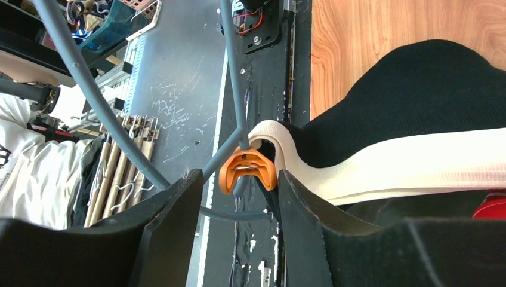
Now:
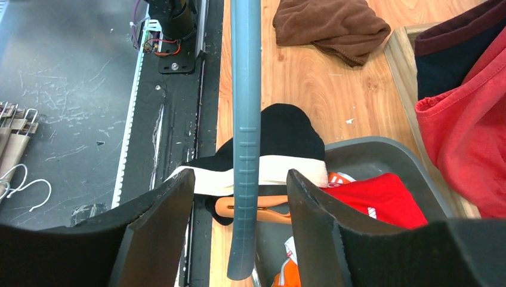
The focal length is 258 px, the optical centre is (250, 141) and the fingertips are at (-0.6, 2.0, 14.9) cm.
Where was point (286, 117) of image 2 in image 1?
[420, 61]
